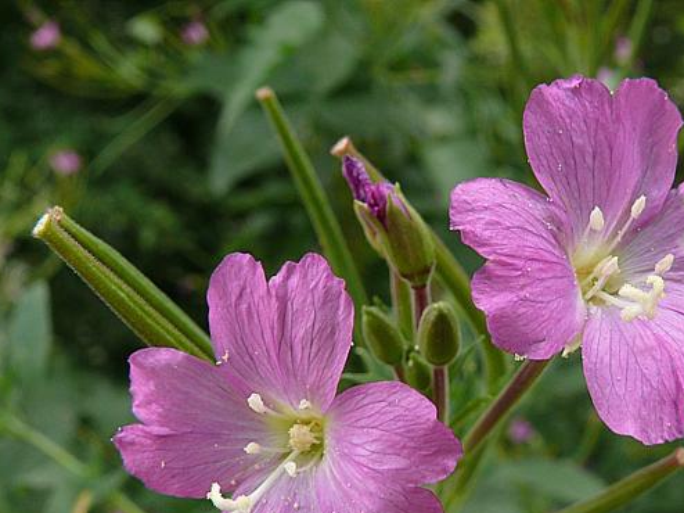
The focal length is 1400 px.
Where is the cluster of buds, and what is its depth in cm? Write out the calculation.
Location: (407, 265)
Edge pixels: (346, 137), (427, 387)
Apparent size = sqrt((427 - 346)^2 + (387 - 137)^2) = 263 px
Physical size: about 2.3 cm
Distance from the camera = focal length * physical size / apparent size = 1400 * 2.3 / 263 = 12.2 cm
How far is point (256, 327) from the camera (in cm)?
11.9
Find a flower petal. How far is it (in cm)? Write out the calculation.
Location: (519, 266)
Edge pixels: (486, 179), (553, 354)
Apparent size = sqrt((553 - 486)^2 + (354 - 179)^2) = 187 px
Physical size: about 1.5 cm
Distance from the camera = focal length * physical size / apparent size = 1400 * 1.5 / 187 = 11.2 cm
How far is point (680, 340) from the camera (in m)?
0.121
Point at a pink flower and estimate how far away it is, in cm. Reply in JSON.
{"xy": [288, 445], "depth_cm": 12.5}
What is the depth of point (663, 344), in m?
0.119
